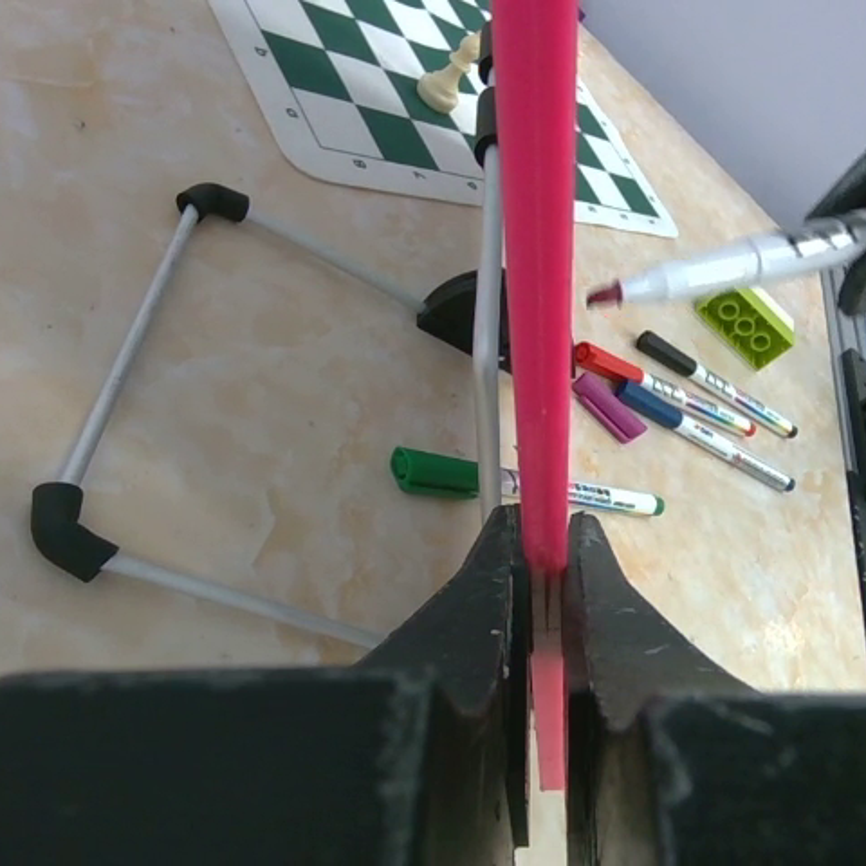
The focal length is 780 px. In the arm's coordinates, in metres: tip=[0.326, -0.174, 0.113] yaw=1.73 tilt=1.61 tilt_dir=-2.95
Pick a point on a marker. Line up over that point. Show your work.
Marker: at (652, 343)
Going straight down, the gripper lands at: (318, 713)
Error right in the picture ≈ 0.148 m
Error up in the picture ≈ 0.253 m
Picture right, in the arm's axes = (cos(yaw), sin(yaw)) = (cos(1.73), sin(1.73)) = (-0.159, 0.987)
Picture up, in the arm's axes = (-sin(yaw), cos(yaw)) = (-0.987, -0.159)
Move = error right × picture right + error up × picture up = 0.148 × (-0.159, 0.987) + 0.253 × (-0.987, -0.159) = (-0.273, 0.106) m
Target = tip + move = (0.326, -0.174) + (-0.273, 0.106) = (0.053, -0.068) m
Length of the move = √((-0.273)² + 0.106²) = 0.293 m
Lined up before moving (within 0.02 m)? 0.293 ≥ 0.02, so no
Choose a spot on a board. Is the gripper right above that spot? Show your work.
Board: at (338, 55)
Going straight down, the gripper lands at: (318, 713)
Error right in the picture ≈ -0.065 m (measured in the arm's xy plane; from this camera angle, the point appears right of the landing spot)
Error up in the picture ≈ 0.327 m
Picture right, in the arm's axes = (cos(yaw), sin(yaw)) = (cos(1.73), sin(1.73)) = (-0.159, 0.987)
Picture up, in the arm's axes = (-sin(yaw), cos(yaw)) = (-0.987, -0.159)
Move = error right × picture right + error up × picture up = -0.065 × (-0.159, 0.987) + 0.327 × (-0.987, -0.159) = (-0.312, -0.116) m
Target = tip + move = (0.326, -0.174) + (-0.312, -0.116) = (0.014, -0.290) m
Length of the move = √((-0.312)² + (-0.116)²) = 0.333 m
Lined up (within 0.02 m)? 0.333 ≥ 0.02, so no
